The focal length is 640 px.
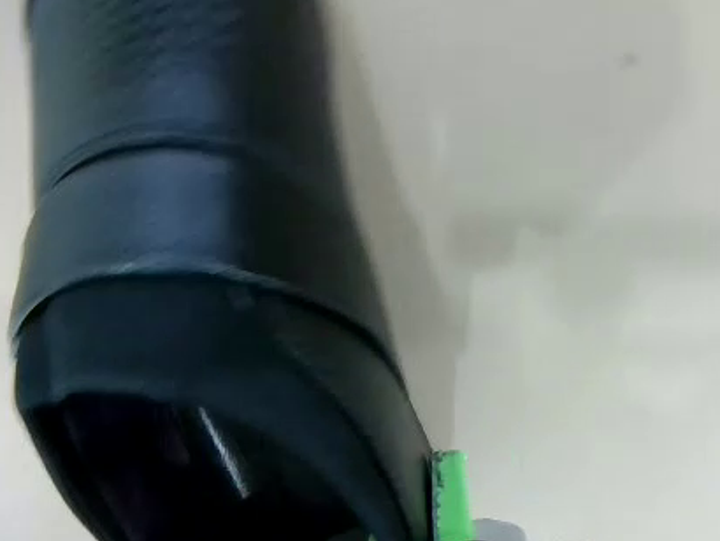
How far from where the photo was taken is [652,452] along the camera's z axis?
0.597 ft

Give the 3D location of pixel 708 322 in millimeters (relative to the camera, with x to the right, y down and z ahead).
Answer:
(102, 15, 168)

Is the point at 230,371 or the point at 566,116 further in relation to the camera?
the point at 566,116

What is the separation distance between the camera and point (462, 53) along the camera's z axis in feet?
0.54

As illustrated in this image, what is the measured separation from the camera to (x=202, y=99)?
10.2 centimetres

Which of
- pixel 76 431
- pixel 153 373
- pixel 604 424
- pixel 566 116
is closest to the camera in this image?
pixel 153 373

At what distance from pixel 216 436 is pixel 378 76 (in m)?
0.10

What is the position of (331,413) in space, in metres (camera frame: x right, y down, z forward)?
(-0.004, 0.021, 0.092)

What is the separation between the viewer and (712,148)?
0.16 m

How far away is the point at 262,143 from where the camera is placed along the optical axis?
4.05 inches

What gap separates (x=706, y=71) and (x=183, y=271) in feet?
0.47

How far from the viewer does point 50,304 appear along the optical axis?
0.298 feet

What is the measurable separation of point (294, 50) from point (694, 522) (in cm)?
19.3

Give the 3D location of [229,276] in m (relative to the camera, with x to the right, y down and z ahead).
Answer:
(-0.019, 0.001, 0.090)

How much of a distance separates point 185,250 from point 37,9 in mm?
83

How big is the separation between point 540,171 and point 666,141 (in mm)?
37

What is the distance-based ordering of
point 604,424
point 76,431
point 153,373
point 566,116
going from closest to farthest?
point 153,373
point 76,431
point 566,116
point 604,424

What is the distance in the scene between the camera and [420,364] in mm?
190

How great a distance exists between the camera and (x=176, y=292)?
0.289 feet

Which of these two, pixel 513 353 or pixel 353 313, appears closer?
pixel 353 313

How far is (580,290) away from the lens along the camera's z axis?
6.86 inches

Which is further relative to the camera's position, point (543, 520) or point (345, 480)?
point (543, 520)

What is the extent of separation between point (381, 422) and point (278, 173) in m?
0.04
